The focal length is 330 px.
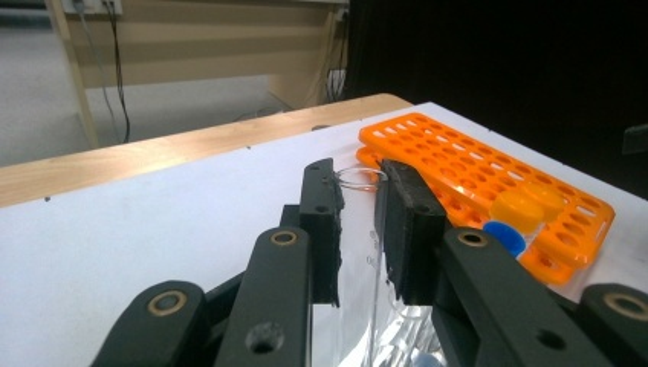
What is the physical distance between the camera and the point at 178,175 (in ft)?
1.12

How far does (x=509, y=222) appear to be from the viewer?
0.15 meters

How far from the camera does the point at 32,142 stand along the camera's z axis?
1430 mm

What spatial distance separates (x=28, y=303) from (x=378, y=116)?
0.47m

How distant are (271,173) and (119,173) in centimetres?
16.3

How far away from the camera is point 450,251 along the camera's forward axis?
7.1 cm

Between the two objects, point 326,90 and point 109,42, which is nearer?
point 109,42

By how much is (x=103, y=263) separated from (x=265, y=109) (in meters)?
1.94

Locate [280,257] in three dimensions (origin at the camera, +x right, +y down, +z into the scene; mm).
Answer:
(-9, 15, 68)

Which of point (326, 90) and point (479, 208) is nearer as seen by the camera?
point (479, 208)

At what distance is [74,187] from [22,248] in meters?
0.10

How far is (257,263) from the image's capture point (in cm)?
6.6

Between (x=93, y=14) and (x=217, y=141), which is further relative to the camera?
(x=93, y=14)

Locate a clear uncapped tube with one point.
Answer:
[356,230]

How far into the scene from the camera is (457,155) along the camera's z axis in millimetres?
364

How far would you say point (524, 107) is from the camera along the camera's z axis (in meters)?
1.05

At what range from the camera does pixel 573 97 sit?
0.93m

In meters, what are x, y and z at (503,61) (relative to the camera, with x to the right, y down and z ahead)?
(0.589, -0.399, 1.079)
